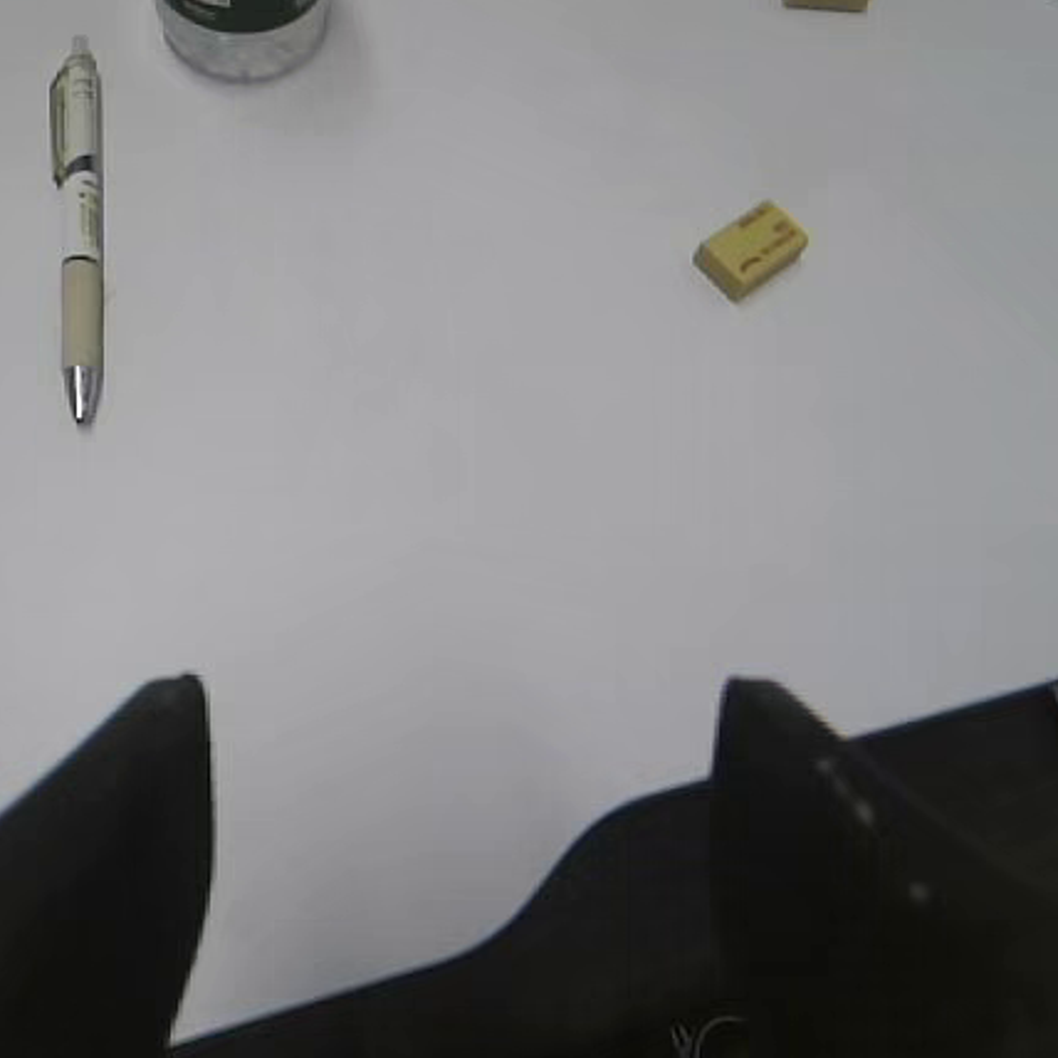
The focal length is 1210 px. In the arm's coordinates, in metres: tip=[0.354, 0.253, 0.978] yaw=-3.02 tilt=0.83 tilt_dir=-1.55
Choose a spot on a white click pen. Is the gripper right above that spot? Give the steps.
White click pen: pixel (75, 236)
Where the gripper would land: (352, 944)
Error right in the image: about -0.095 m
Error up in the image: about 0.203 m
Image right, in the arm's axes = (cos(yaw), sin(yaw)) = (cos(-3.02), sin(-3.02)) = (-0.993, -0.121)
Image up, in the arm's axes = (-sin(yaw), cos(yaw)) = (0.121, -0.993)
Move = error right * image right + error up * image up = -0.095 * (-0.993, -0.121) + 0.203 * (0.121, -0.993) = (0.119, -0.190) m
Target = tip + move = (0.354, 0.253) + (0.119, -0.190) = (0.473, 0.063) m
Length of the move = sqrt(0.119^2 + (-0.190)^2) = 0.224 m
Lined up (within 0.02 m)? 0.224 >= 0.02, so no
